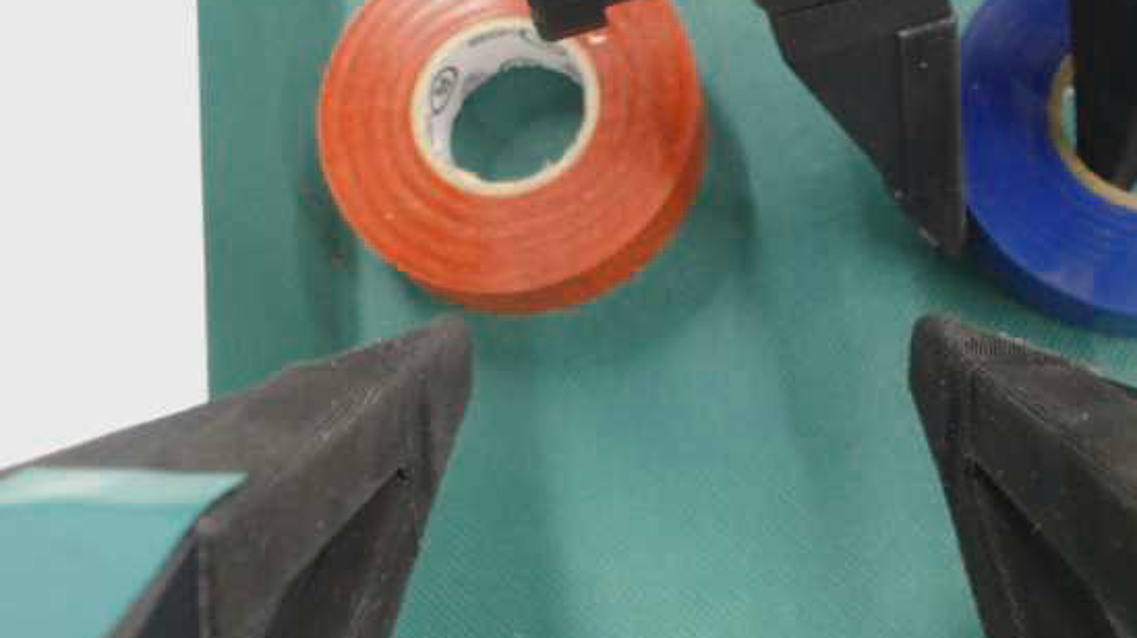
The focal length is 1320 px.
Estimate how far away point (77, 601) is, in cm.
8.1
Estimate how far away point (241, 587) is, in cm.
9.6
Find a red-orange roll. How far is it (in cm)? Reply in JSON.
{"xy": [549, 241], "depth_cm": 24.3}
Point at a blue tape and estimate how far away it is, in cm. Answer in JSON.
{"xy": [1092, 262], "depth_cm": 23.1}
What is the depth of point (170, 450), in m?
0.113
